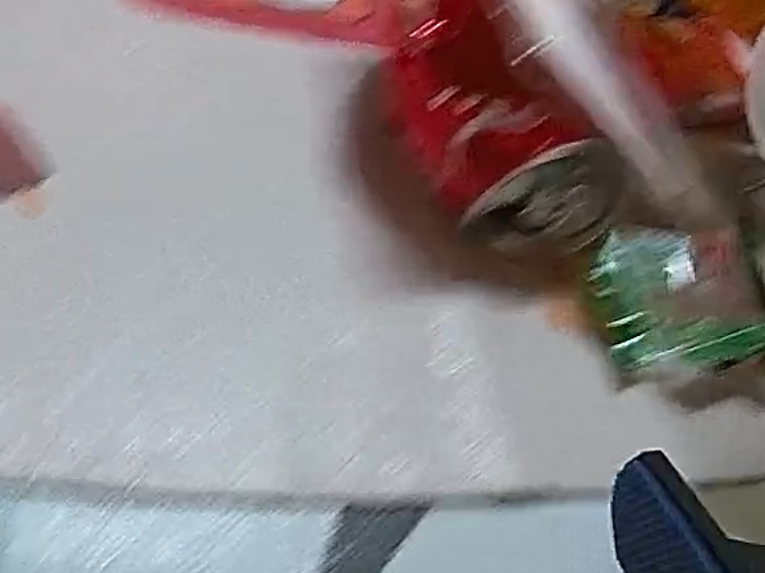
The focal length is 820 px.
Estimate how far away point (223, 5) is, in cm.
30.7
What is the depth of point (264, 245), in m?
0.24
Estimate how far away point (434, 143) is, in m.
0.24
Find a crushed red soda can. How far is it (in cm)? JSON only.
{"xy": [503, 148], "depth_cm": 23.3}
